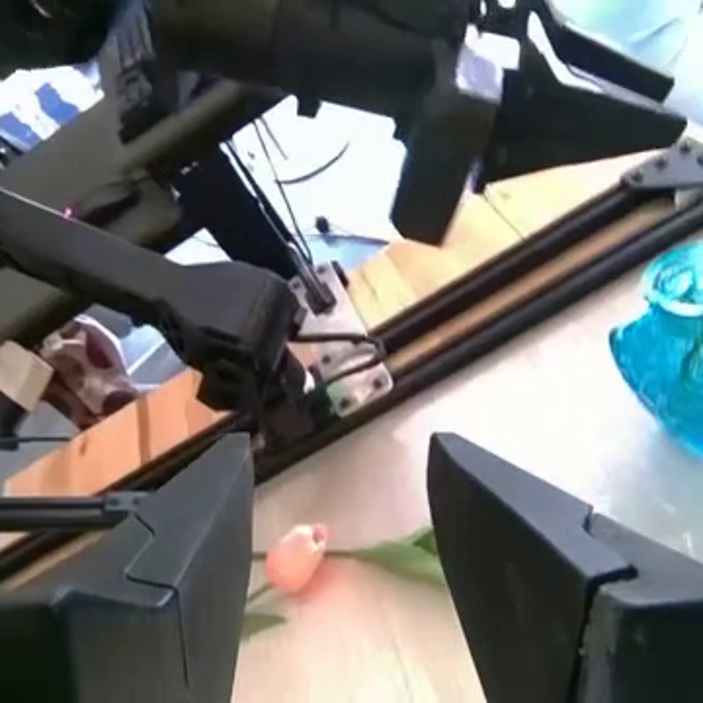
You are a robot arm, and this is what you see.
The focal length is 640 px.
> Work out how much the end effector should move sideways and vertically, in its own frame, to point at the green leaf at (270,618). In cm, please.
Move the gripper 2.8 centimetres to the left and 27.5 centimetres down.
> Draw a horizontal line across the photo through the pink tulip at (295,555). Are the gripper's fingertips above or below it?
The gripper's fingertips appear above the pink tulip at (295,555) in the photo.
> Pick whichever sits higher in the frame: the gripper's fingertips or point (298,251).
Point (298,251) is higher in the frame.
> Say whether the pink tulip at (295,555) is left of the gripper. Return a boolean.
True
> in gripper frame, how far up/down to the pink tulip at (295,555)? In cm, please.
Shift 22.8 centimetres down.
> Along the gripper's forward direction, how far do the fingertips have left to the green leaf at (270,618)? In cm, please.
Around 25.3 centimetres forward.
